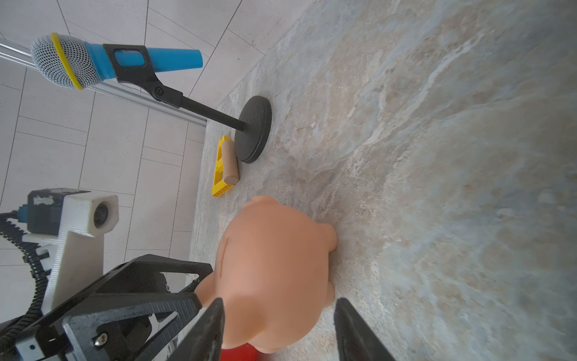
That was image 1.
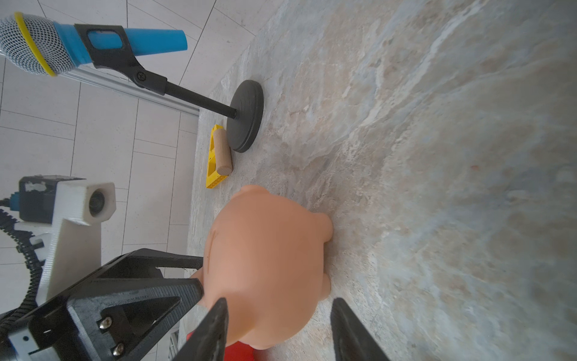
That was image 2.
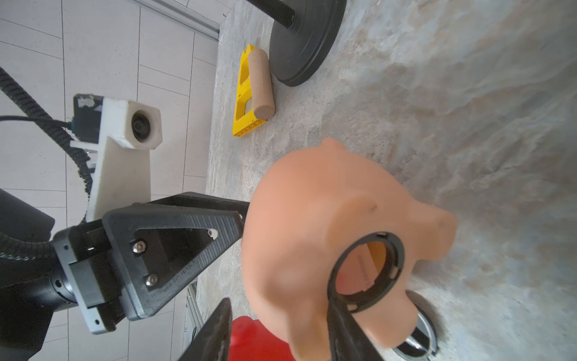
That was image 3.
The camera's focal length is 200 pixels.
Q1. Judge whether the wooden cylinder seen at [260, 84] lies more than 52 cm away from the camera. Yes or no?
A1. no

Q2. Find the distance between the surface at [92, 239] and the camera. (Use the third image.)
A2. about 12.8 cm

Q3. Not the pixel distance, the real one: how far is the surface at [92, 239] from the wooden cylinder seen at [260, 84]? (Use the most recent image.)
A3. about 24.6 cm

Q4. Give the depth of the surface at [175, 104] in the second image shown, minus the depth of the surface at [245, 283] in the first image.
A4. 53.8 cm

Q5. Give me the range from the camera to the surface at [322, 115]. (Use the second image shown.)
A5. about 21.7 cm

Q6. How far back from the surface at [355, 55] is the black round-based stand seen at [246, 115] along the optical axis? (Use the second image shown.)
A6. about 14.4 cm

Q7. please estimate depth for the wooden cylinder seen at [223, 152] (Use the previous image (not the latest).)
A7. about 39.8 cm

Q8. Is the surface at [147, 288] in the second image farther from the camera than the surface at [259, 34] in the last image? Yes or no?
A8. no

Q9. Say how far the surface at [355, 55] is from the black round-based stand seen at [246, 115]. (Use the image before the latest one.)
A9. about 19.1 cm

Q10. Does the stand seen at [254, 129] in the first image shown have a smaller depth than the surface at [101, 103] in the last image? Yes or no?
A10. no

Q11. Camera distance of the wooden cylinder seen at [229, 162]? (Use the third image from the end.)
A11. about 41.4 cm

